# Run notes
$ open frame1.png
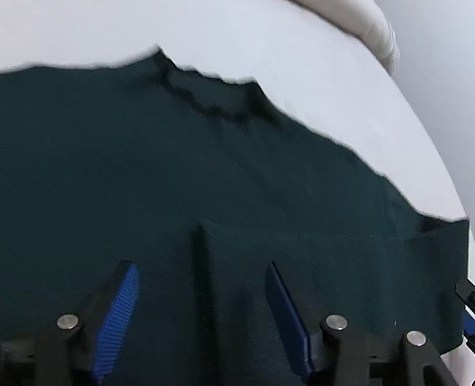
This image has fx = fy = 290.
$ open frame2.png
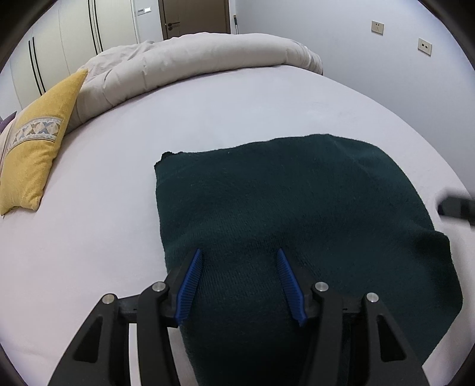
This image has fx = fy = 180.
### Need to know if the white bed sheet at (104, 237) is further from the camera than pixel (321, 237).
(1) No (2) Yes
2

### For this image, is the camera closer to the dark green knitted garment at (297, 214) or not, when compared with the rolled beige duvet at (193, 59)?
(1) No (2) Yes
2

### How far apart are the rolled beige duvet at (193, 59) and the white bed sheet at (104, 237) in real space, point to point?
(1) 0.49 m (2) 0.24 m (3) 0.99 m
1

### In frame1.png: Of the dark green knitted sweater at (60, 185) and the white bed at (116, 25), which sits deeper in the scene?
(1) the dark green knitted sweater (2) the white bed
2

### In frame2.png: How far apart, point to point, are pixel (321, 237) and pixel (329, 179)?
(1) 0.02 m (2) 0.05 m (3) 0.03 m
2

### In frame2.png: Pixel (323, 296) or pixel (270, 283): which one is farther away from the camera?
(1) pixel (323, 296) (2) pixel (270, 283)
2

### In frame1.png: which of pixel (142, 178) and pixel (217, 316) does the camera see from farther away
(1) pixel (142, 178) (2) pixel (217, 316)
1

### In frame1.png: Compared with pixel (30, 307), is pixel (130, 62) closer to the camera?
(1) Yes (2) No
2

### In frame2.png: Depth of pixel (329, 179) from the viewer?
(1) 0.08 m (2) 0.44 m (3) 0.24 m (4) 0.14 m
4

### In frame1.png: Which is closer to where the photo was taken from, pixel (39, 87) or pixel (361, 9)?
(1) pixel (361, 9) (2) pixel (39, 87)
2

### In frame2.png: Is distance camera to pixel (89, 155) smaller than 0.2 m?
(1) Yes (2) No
2

